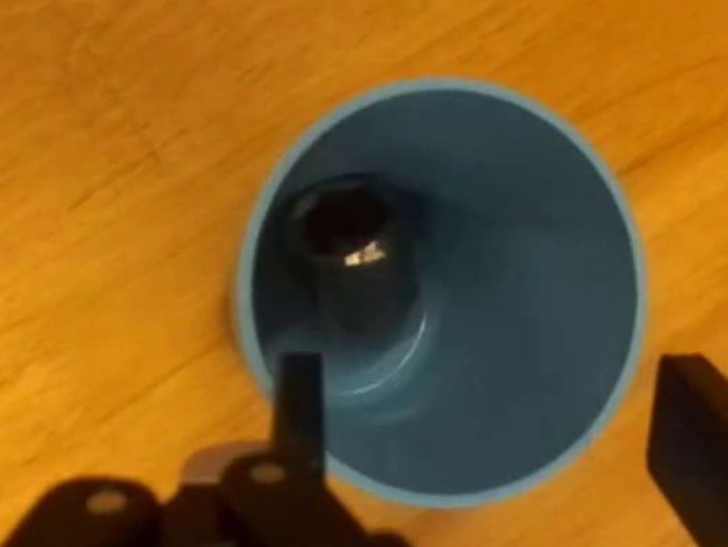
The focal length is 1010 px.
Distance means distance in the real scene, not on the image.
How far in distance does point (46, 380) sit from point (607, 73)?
16.8 centimetres

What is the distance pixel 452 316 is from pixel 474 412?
3.4cm

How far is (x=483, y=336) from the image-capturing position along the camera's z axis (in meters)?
0.222

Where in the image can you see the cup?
(526,312)

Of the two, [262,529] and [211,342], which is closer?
[262,529]

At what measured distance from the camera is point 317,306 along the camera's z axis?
0.247 m

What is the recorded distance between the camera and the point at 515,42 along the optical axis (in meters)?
0.273

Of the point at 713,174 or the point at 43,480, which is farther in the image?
the point at 713,174

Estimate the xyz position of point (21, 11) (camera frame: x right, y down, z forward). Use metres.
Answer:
(-0.082, -0.062, 0.239)

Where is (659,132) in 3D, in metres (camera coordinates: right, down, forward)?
(0.081, -0.039, 0.284)

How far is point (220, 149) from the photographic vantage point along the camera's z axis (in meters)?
0.250

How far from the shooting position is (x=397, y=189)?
234 mm

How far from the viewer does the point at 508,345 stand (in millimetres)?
211

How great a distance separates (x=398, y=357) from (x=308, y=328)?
0.076 ft

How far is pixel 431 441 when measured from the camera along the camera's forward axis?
205 millimetres

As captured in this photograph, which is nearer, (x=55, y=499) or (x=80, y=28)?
(x=55, y=499)

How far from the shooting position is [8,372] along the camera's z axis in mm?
233

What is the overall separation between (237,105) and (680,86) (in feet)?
0.409
